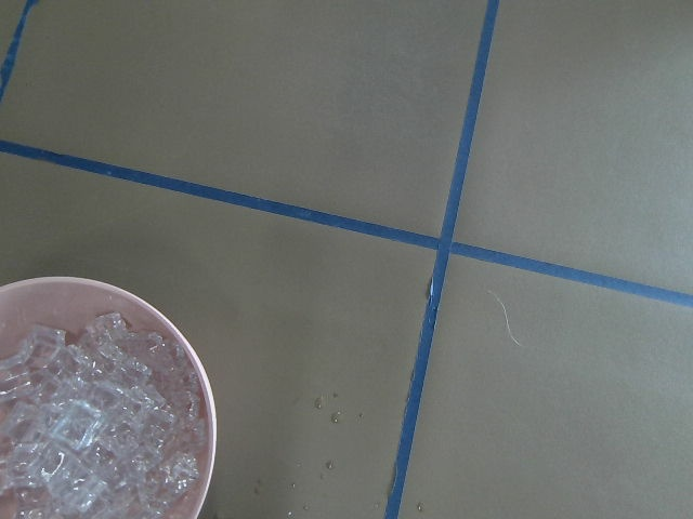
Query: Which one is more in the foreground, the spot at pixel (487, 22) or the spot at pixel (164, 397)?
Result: the spot at pixel (164, 397)
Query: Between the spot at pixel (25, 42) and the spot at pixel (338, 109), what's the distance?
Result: approx. 280 mm
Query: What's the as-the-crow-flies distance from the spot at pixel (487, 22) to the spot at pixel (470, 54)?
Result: approx. 37 mm
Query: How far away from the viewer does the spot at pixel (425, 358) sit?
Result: approx. 407 mm
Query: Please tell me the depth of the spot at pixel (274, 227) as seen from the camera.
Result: approx. 419 mm
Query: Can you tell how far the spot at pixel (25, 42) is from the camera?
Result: approx. 436 mm
